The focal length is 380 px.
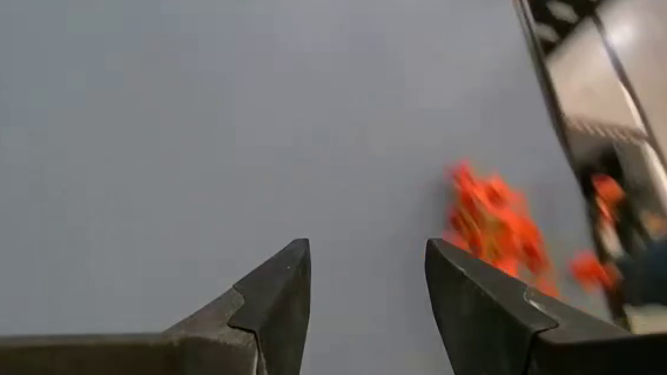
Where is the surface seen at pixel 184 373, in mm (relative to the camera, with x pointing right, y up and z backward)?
(-14, -18, -36)

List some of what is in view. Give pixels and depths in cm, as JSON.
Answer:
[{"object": "red blossoms", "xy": [494, 222], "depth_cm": 24.5}]

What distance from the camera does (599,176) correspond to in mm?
324

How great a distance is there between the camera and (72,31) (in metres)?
0.290

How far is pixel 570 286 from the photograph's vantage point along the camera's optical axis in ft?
0.979

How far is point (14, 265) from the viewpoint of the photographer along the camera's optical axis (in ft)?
0.685

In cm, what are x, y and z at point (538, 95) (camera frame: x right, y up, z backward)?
(21.7, 9.7, -40.1)

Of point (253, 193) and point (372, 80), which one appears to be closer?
point (253, 193)

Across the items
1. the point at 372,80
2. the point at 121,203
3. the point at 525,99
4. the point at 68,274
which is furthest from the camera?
the point at 525,99

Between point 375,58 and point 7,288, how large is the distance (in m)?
0.323

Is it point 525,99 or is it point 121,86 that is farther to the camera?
point 525,99

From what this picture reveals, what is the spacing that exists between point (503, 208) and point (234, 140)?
0.193 meters

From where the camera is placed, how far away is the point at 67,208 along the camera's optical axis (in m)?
0.230

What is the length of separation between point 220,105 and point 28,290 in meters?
0.169

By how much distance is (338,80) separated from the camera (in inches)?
13.31

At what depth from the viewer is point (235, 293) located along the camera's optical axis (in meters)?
0.072

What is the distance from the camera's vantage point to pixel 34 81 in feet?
0.862

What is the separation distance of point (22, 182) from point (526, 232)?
0.322 m
